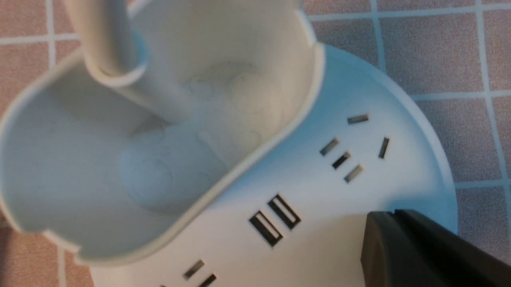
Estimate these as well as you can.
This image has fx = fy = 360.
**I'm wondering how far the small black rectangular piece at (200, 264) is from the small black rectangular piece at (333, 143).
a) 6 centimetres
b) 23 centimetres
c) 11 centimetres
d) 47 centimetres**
a

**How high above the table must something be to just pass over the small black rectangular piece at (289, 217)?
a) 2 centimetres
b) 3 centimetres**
b

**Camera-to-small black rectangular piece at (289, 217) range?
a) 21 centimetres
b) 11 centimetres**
b

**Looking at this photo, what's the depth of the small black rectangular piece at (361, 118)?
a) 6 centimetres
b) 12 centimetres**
b

